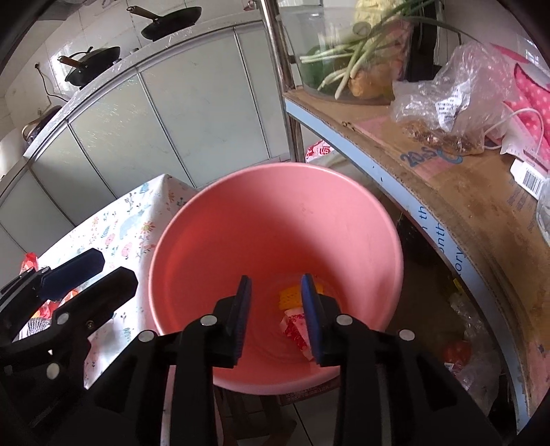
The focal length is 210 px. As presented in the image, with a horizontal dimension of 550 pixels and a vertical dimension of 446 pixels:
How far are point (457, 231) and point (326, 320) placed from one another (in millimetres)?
128

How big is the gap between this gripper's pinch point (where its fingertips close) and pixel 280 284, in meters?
0.24

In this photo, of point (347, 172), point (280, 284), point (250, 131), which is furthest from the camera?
point (250, 131)

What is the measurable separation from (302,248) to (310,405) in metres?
0.27

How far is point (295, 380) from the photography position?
0.10 meters

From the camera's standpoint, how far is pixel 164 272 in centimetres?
18.5

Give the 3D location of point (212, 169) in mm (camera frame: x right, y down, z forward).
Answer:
(-299, -271, 952)

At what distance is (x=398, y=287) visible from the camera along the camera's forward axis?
0.12 meters

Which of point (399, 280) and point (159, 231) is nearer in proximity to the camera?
point (399, 280)

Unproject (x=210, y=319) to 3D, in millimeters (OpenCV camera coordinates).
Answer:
(-27, 38, 79)

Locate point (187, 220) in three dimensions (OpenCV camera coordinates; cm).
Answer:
(-9.8, -0.6, 22.1)

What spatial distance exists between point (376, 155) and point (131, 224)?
31.7cm

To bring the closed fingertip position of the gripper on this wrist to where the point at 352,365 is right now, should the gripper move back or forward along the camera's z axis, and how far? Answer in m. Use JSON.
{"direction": "back", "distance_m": 0.075}

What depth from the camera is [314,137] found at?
99.3 centimetres

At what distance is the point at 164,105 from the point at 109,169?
396 millimetres

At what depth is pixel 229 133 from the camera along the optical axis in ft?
2.79

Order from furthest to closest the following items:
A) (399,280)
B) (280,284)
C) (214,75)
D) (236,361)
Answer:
(214,75) > (280,284) > (399,280) > (236,361)

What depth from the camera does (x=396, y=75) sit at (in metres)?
0.22

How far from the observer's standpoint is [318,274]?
0.34m

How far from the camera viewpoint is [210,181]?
0.99 metres

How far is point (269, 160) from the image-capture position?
101.9 cm

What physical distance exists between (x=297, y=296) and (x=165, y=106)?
82.3cm

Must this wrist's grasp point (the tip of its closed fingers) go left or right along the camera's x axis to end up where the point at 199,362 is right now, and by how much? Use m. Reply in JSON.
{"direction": "left", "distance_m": 0.026}

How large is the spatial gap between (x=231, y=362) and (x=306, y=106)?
1.117 feet

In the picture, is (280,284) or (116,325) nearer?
(116,325)

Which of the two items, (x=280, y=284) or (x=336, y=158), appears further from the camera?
(x=336, y=158)

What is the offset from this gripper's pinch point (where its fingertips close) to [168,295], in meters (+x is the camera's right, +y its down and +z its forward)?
(-0.102, 0.029, 0.045)
